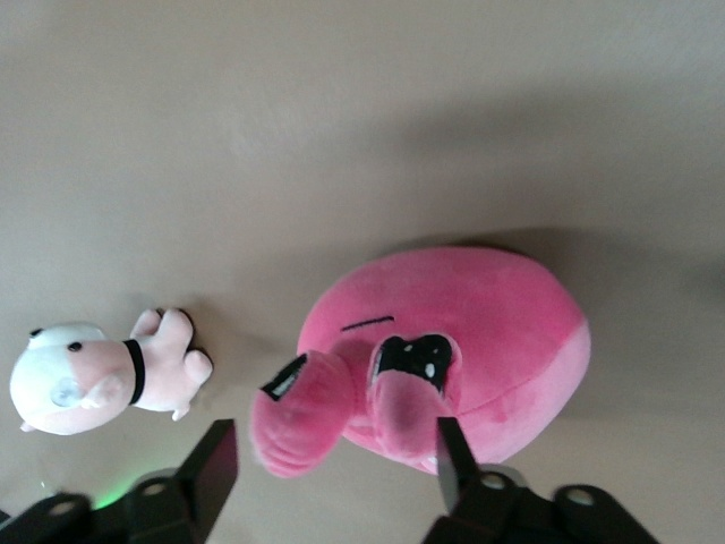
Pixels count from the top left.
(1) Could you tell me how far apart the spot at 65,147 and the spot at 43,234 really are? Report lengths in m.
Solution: 0.169 meters.
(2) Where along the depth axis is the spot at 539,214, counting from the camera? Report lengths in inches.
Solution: 11.6 inches.
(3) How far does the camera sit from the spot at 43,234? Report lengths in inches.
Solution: 24.3 inches.
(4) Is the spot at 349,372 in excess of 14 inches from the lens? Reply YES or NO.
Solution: NO.
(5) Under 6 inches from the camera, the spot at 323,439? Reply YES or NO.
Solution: NO.
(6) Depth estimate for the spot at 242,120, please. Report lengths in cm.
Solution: 38.1 centimeters.
